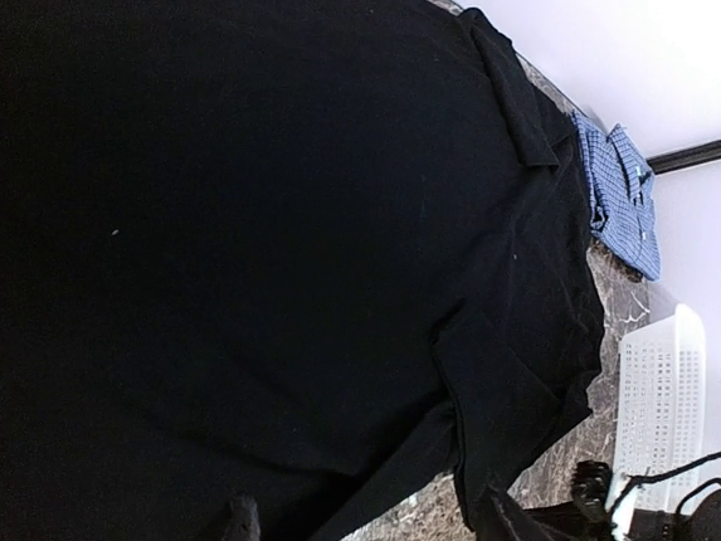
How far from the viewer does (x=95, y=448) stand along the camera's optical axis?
17.7cm

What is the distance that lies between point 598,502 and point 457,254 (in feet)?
0.758

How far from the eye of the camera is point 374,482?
0.831ft

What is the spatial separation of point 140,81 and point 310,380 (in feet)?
0.690

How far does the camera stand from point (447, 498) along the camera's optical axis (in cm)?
31.5

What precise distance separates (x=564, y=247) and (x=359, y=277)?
0.306 metres

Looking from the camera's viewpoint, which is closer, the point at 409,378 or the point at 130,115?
the point at 130,115

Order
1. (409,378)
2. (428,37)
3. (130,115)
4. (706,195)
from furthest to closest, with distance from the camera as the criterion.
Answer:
(706,195) → (428,37) → (409,378) → (130,115)

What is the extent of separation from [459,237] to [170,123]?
24.4 cm

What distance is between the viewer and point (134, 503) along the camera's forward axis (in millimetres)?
183

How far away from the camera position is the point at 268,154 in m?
0.264

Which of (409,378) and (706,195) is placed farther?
(706,195)

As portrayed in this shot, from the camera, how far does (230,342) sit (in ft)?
0.761

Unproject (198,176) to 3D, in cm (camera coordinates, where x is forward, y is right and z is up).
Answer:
(23.4, -9.4, 5.4)

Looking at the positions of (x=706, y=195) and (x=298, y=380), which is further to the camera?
(x=706, y=195)

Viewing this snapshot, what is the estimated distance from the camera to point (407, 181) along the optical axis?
0.332m

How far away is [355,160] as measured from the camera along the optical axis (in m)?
0.305

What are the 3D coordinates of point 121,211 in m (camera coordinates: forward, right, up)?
(0.205, -0.127, 0.032)

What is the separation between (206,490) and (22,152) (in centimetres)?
20.9

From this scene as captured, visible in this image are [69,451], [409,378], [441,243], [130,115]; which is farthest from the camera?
[441,243]

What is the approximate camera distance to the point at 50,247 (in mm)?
180

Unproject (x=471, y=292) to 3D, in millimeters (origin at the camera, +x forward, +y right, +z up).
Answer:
(356, 93, -18)

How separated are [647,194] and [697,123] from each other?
19.5 cm
